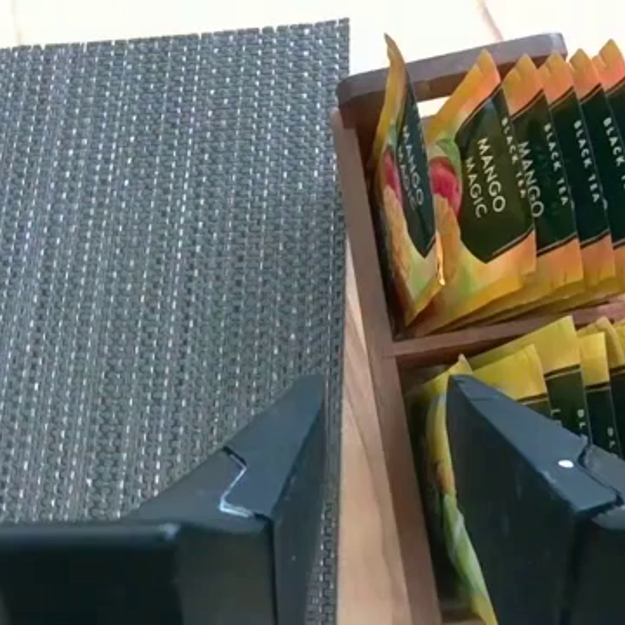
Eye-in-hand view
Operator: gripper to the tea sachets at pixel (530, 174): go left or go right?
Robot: right
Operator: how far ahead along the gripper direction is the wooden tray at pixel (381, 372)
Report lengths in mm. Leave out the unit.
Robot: 53
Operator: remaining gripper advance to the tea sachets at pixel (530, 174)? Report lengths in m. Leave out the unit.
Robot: 0.060
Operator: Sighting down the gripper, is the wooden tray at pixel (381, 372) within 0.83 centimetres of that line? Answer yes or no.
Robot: No.
